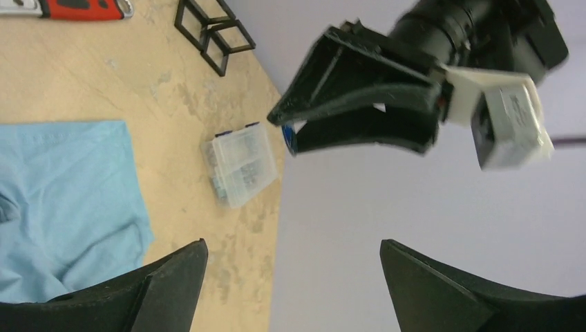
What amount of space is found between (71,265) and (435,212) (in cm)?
65.6

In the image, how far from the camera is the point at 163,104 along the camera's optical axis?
0.475 m

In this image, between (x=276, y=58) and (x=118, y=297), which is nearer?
(x=118, y=297)

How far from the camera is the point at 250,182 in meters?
0.610

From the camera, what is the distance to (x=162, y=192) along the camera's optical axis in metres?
0.449

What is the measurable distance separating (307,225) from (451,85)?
604 mm

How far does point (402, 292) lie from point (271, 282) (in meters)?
0.650

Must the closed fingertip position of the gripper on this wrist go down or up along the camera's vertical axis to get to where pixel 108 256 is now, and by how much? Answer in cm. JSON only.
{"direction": "down", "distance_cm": 6.5}

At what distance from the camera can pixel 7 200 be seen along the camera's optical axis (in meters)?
0.259

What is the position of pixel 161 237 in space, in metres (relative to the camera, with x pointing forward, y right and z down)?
(0.436, -0.200, 0.099)

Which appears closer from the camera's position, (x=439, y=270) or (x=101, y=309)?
(x=101, y=309)

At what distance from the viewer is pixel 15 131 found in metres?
0.286

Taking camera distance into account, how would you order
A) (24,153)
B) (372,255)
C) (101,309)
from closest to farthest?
(101,309), (24,153), (372,255)

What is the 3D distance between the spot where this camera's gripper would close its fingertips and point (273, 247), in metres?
0.623

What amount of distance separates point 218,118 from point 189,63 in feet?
0.380

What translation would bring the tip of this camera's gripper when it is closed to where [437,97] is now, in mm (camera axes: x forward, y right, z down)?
(45, 91, -82)

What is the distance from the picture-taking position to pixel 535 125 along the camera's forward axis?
17.1cm

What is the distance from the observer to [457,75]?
0.194 m

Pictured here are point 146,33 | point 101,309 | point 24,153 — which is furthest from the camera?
point 146,33

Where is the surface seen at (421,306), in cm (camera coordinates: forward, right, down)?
(9.8, 4.1, 4.5)

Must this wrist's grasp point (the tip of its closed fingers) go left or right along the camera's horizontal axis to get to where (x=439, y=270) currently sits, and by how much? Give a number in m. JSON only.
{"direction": "right", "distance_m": 0.046}

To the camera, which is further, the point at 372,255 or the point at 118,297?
the point at 372,255

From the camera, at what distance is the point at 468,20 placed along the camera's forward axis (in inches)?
8.92

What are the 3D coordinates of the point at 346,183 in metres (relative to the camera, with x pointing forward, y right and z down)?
(0.781, 0.125, 0.036)

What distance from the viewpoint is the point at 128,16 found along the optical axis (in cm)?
41.9

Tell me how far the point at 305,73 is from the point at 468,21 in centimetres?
13.0

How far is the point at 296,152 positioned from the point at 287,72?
66.1 centimetres
